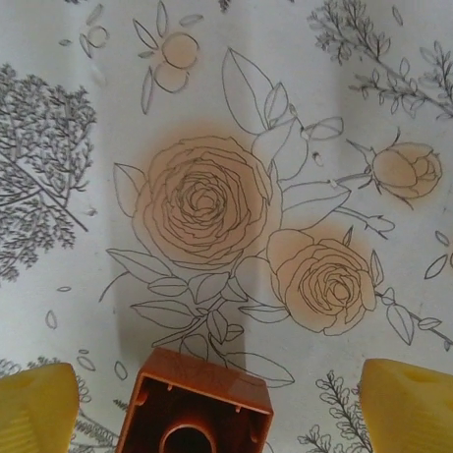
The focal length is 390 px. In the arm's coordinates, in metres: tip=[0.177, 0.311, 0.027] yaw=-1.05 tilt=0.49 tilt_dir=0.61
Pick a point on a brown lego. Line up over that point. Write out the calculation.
Brown lego: pixel (199, 417)
Spot straight below the gripper: (220, 381)
Gap right in the image ≈ -0.005 m
Gap up in the image ≈ -0.006 m
Image right, in the arm's axes = (cos(yaw), sin(yaw)) = (cos(-1.05), sin(-1.05)) = (0.498, -0.867)
Image up, in the arm's axes = (-sin(yaw), cos(yaw)) = (0.867, 0.498)
Move = gap right · image right + gap up · image up = -0.005 · (0.498, -0.867) + (-0.006) · (0.867, 0.498) = (-0.008, 0.001) m
Target = tip + move = (0.177, 0.311) + (-0.008, 0.001) = (0.169, 0.312) m
Distance to move = √((-0.008)² + 0.001²) = 0.008 m
Lined up before moving (within 0.02 m)? 0.008 < 0.02, so yes
